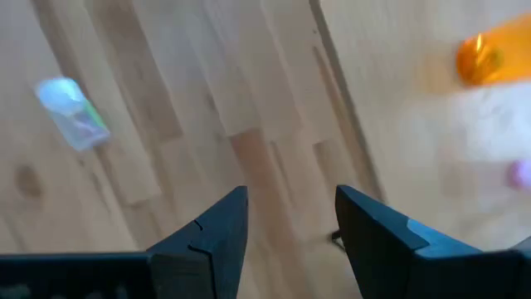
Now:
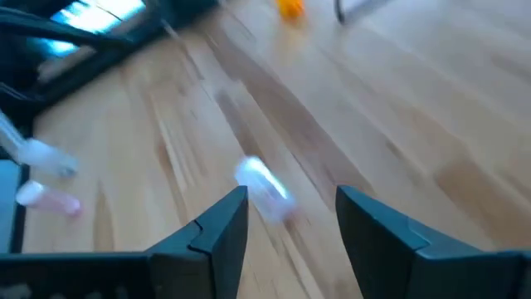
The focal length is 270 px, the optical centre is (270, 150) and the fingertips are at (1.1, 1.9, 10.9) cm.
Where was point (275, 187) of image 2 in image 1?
[89, 113]
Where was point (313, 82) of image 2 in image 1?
out of view
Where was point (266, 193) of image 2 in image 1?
[74, 118]
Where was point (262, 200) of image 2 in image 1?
[69, 123]
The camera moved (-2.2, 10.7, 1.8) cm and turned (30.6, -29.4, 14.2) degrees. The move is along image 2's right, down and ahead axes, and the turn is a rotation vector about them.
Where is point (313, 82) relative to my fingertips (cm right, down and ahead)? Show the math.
Same point in image 1: out of view, so can't triangulate
Estimated depth ≈ 33.2 cm
Right of the camera = (x - centre x) · depth / focal length = (313 - 270) · 33.2 / 270 = 5.3 cm
Down from the camera = (y - centre y) · depth / focal length = (82 - 150) · 33.2 / 270 = -8.4 cm
Offset = (right, down, depth) - fingertips = (5.3, -8.4, 33.2) - (1.1, 1.9, 10.9) = (4.2, -10.3, 22.3) cm
Would closing now pinch that exact spot? no
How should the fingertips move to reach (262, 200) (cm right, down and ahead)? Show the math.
Same point in image 1: (69, 123)
Lens distortion: small
Corrected for the turn = (69, 123) rotated by (-30.6, 29.4, -14.2) degrees = (242, 299)
Disparity in y = 299 - 200 = 99 px
Pixels from centre = 299 - 150 = 149 px
Depth = (focal length · move down - pixels from centre · move ahead) / disparity = (270 · 10.7 - 149 · 1.8) / 99 = (2889 - 268.2) / 99 = 2620.8 / 99 = 26.5 cm
Right of the camera = (x - centre x) · depth / focal length = (262 - 270) · 26.5 / 270 = -0.8 cm
Down from the camera = (y - centre y) · depth / focal length = (200 - 150) · 26.5 / 270 = 4.9 cm
Offset = (right, down, depth) - fingertips = (-0.8, 4.9, 26.5) - (1.1, 1.9, 10.9) = (-1.9, 3.0, 15.6) cm
Would closing now pinch that exact spot? no
